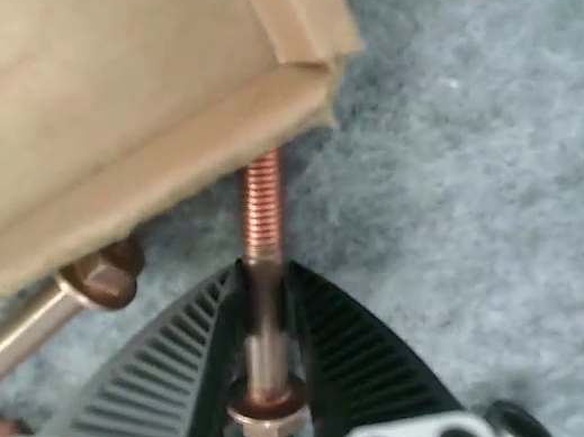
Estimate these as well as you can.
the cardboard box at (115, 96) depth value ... 0.114 m
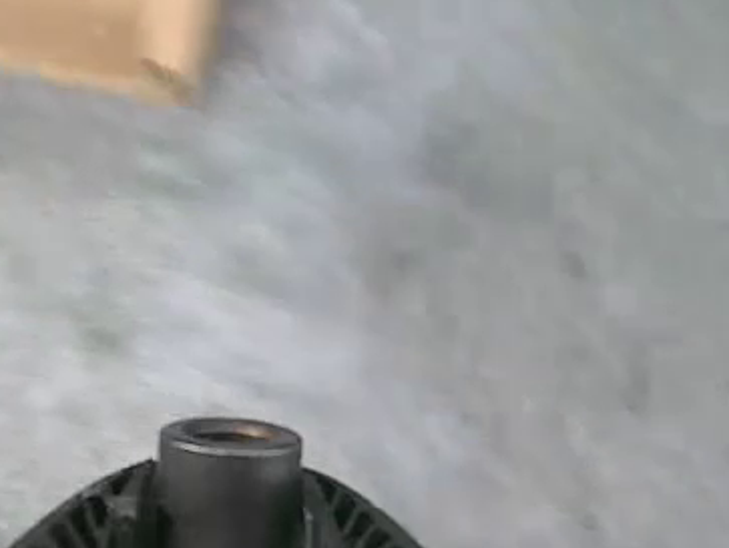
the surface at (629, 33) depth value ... 0.204 m
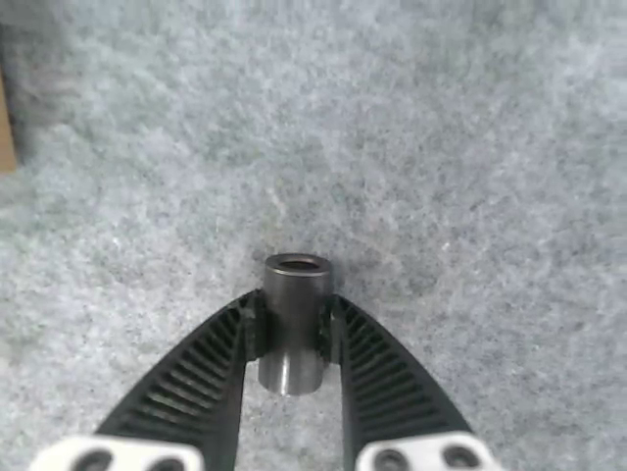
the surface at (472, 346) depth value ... 0.127 m
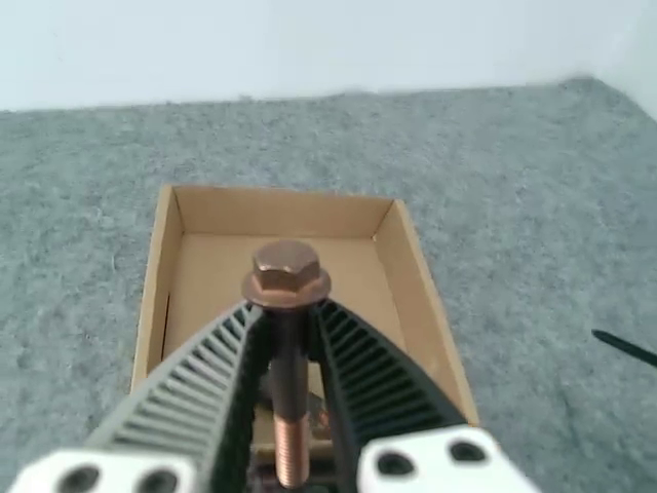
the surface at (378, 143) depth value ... 0.454 m
